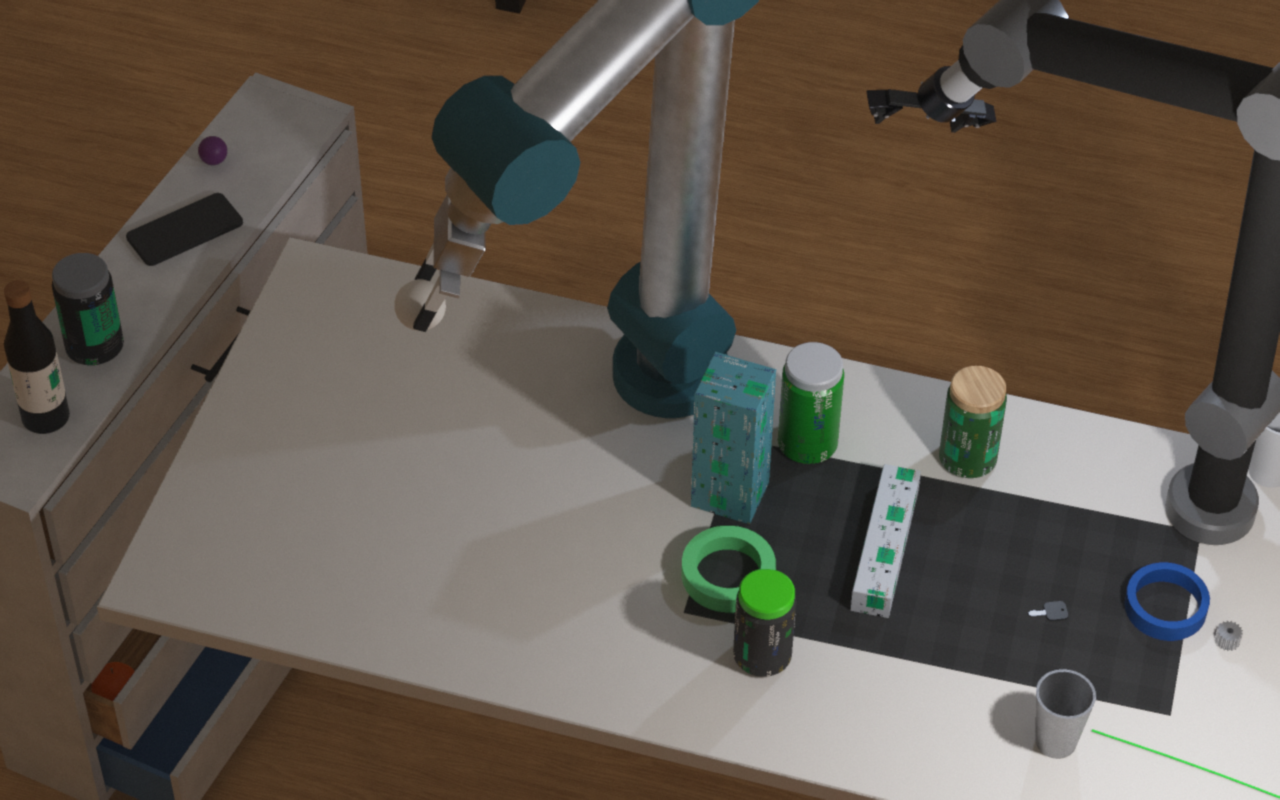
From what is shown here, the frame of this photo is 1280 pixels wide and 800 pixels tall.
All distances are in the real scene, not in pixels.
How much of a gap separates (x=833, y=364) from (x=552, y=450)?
36.4cm

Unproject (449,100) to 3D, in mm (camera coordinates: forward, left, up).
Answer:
(2962, 198, 311)

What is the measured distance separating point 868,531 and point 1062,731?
0.356 meters

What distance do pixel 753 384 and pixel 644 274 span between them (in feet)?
0.712

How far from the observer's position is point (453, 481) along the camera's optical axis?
3426 millimetres

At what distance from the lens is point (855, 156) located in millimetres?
4830

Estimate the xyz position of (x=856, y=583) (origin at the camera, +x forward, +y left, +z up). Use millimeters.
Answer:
(3281, -249, -211)

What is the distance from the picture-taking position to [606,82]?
2975 millimetres

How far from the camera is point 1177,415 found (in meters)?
4.456

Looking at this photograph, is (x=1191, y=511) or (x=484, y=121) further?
(x=1191, y=511)

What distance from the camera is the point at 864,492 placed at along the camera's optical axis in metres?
3.419

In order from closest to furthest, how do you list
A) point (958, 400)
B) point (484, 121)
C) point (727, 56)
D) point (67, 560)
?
point (484, 121), point (727, 56), point (958, 400), point (67, 560)

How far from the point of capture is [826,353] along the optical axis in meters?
3.367

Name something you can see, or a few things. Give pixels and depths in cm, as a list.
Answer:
- cup [1062,711]: 317.9 cm
- ball [414,303]: 312.6 cm

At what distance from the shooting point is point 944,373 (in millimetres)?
4510

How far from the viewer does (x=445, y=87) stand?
16.190 ft

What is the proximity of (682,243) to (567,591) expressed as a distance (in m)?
0.426

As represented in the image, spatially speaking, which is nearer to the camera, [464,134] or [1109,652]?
[464,134]
